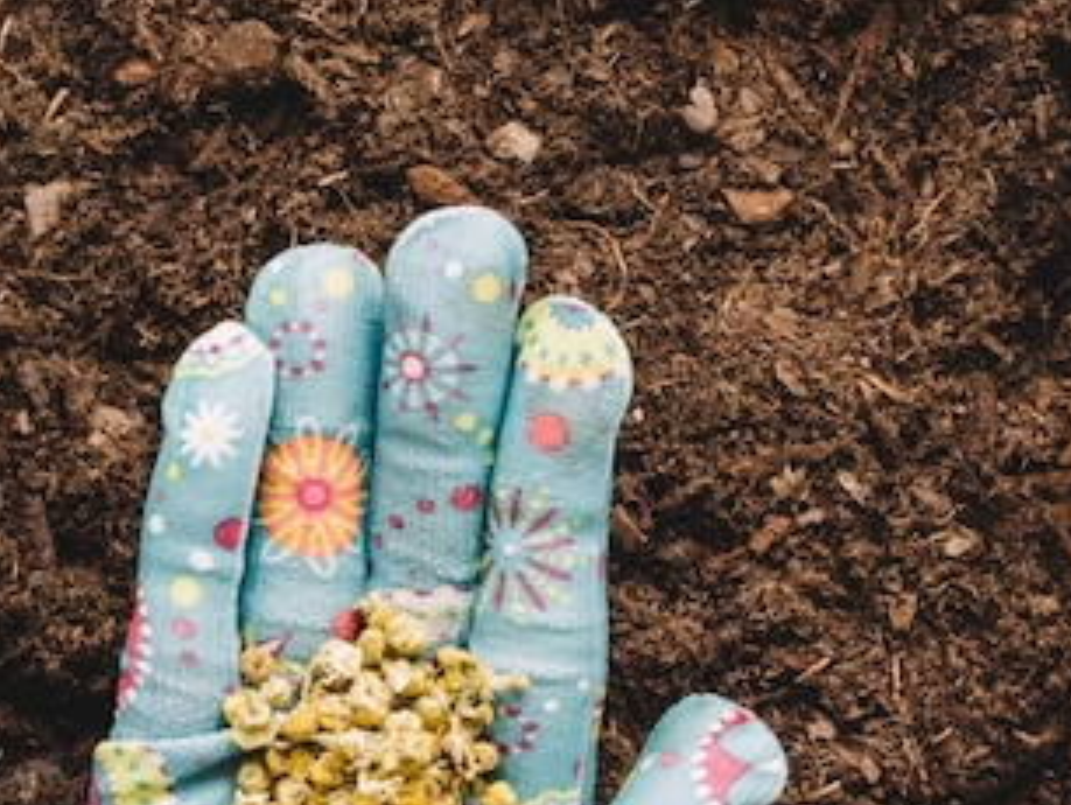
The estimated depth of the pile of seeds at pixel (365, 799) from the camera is 54.0cm.
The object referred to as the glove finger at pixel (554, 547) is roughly 8.2cm long.
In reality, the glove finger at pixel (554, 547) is 2.0cm wide.
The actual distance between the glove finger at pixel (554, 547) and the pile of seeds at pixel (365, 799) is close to 5.1cm.
